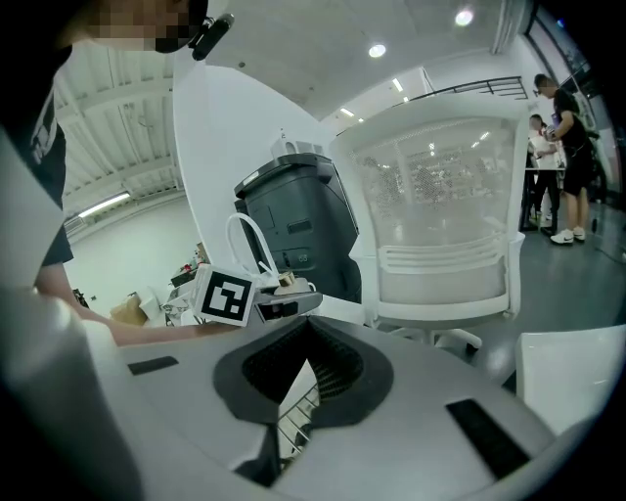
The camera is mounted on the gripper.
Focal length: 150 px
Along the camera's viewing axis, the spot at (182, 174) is 0.60 m out.
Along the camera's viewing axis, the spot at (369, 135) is 0.22 m out.
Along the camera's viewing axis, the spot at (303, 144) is 2.10 m out.
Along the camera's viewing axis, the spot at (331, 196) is 0.69 m out.
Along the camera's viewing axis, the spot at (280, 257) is 0.81 m out.
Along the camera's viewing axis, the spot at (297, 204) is 0.65 m out.
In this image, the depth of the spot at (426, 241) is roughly 0.31 m.
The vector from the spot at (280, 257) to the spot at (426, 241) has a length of 0.68 m.
